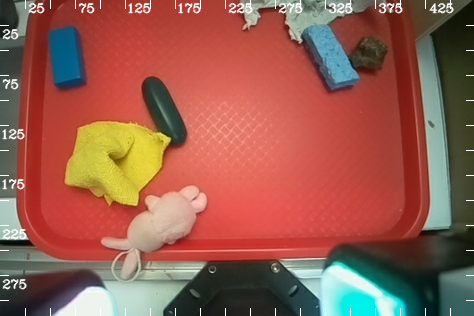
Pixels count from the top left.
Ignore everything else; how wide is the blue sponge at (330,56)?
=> Around 3.2 cm across.
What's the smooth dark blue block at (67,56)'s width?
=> The smooth dark blue block at (67,56): about 3.4 cm.
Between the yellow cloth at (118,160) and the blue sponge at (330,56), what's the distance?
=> It's about 23.9 cm.
